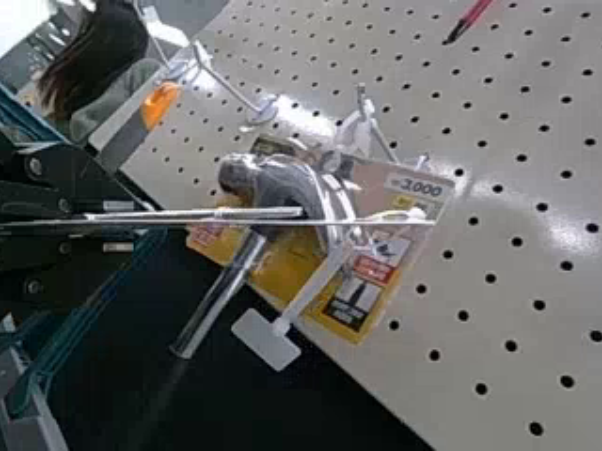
between point column 587, row 421 and point column 298, row 93 which is further from camera The more distant is point column 298, row 93.
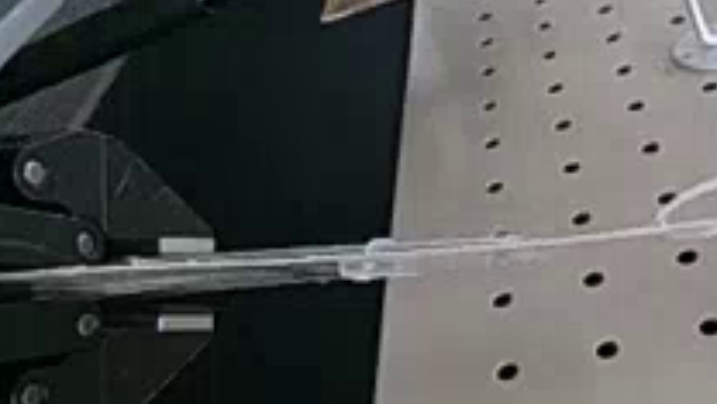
between point column 536, row 288 and point column 232, row 139 which is further from camera The more distant is point column 232, row 139.
